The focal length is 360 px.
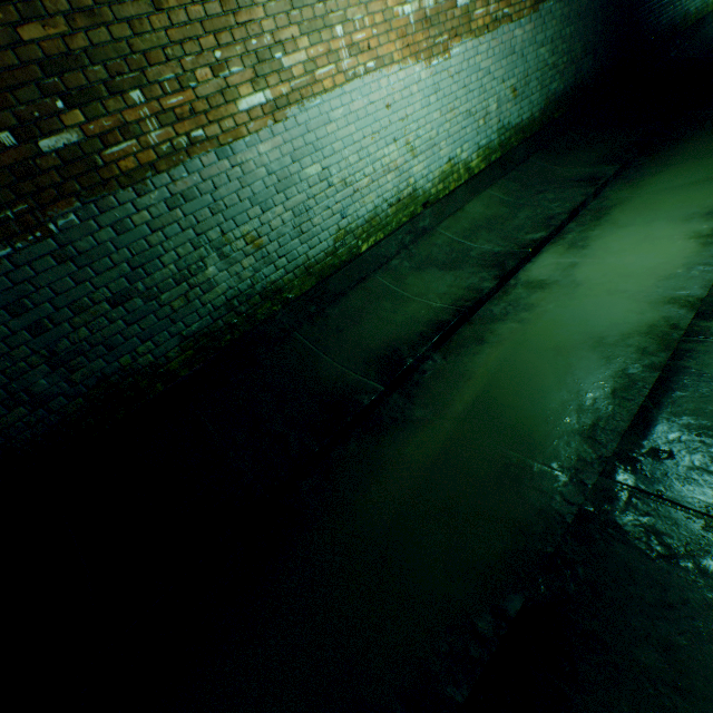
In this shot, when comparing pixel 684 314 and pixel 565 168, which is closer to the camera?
pixel 684 314

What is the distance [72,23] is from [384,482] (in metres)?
3.79

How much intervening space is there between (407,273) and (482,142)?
2766 mm

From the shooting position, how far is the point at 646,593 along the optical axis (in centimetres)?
140

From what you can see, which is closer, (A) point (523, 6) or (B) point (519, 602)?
(B) point (519, 602)

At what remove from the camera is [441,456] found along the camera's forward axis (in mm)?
2457

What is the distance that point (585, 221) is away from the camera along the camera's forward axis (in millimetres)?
4414

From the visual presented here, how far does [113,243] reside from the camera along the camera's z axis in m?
2.91

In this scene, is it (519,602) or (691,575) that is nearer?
(691,575)

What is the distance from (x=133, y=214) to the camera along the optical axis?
2.94 meters

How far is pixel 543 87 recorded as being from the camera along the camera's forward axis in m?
6.02

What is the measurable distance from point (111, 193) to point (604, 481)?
387cm

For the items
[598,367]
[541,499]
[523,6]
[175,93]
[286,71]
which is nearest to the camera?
[541,499]

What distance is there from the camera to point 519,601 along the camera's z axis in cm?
165

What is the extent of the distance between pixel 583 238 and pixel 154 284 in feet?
14.9

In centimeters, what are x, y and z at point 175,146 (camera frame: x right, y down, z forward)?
(-153, -177, 301)

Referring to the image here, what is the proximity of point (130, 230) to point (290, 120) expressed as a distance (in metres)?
1.88

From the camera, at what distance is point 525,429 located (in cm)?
237

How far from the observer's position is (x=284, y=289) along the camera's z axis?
3928 millimetres

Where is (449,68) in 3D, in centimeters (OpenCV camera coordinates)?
(122, -377, 467)

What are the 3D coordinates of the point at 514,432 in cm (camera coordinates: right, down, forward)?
(105, 51, 238)

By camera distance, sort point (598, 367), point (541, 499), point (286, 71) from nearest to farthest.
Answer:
point (541, 499)
point (598, 367)
point (286, 71)

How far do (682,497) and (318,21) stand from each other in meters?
4.70
